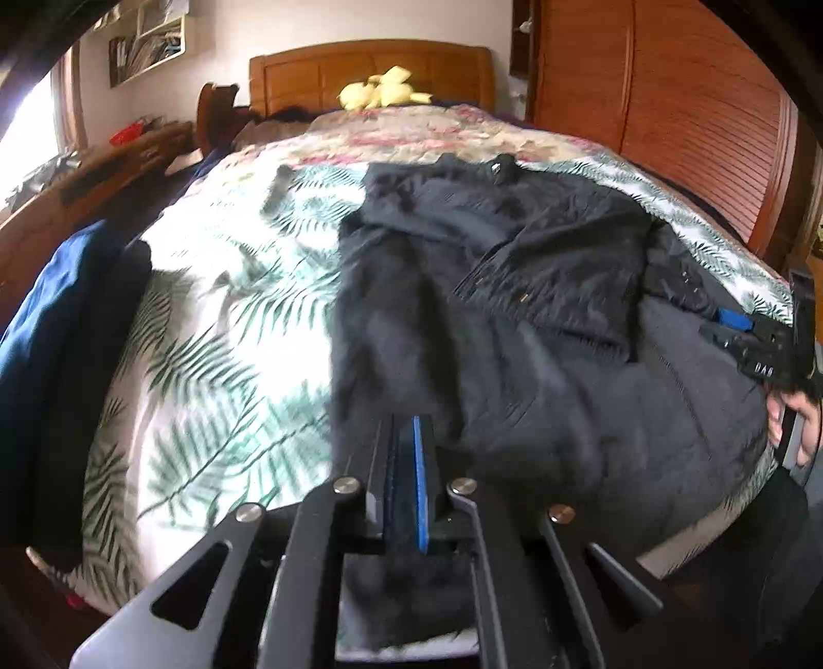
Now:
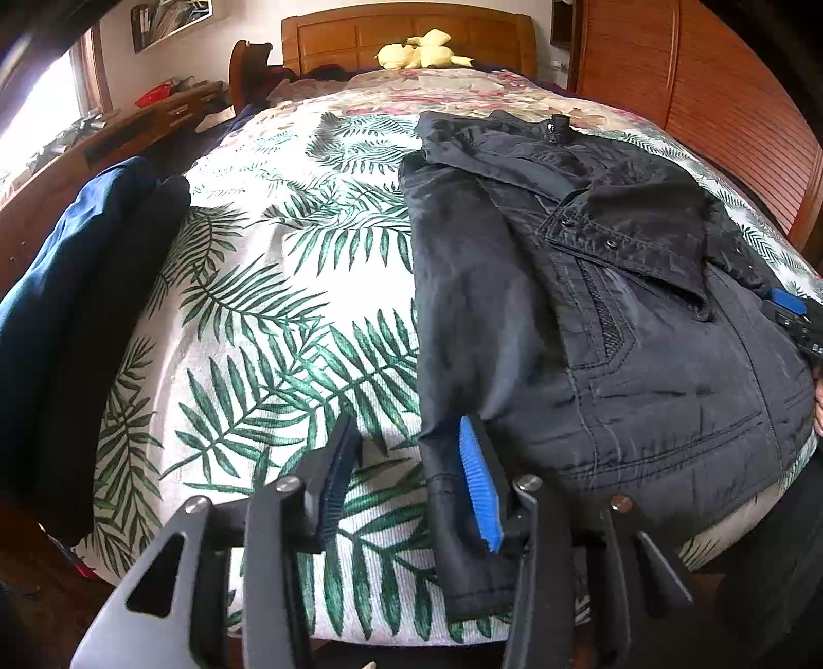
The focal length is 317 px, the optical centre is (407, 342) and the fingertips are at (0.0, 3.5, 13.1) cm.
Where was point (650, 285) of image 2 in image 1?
[567, 336]
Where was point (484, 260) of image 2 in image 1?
[392, 334]
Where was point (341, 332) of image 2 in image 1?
[271, 399]
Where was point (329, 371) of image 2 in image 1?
[261, 432]
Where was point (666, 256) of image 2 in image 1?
[586, 303]
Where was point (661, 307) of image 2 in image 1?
[578, 357]
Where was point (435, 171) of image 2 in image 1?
[369, 232]
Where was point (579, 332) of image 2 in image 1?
[477, 396]
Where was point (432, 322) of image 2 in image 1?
[335, 395]
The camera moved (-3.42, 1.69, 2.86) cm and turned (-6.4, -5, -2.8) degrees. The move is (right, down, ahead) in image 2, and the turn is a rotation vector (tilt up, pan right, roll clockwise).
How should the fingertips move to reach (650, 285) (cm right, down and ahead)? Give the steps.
Same point in image 1: (567, 336)
Lens distortion: too large to triangulate
Estimated depth ~ 15.9 cm
Right of the camera ~ 15.9 cm
Down from the camera ~ -3.7 cm
Offset = (right, down, depth) - fingertips = (15.9, -3.7, 15.9) - (0.0, 3.5, 13.1) = (15.9, -7.2, 2.8) cm
If I closed now, would that point be between the fingertips? no
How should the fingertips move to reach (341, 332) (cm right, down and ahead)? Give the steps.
Same point in image 1: (271, 399)
Lens distortion: too large to triangulate
Estimated depth ~ 16.3 cm
Right of the camera = (x - centre x) * depth / focal length = (341 - 407) * 16.3 / 317 = -3.4 cm
Down from the camera = (y - centre y) * depth / focal length = (332 - 342) * 16.3 / 317 = -0.5 cm
Offset = (right, down, depth) - fingertips = (-3.4, -0.5, 16.3) - (0.0, 3.5, 13.1) = (-3.4, -4.0, 3.2) cm
If I closed now, would that point be between the fingertips? no
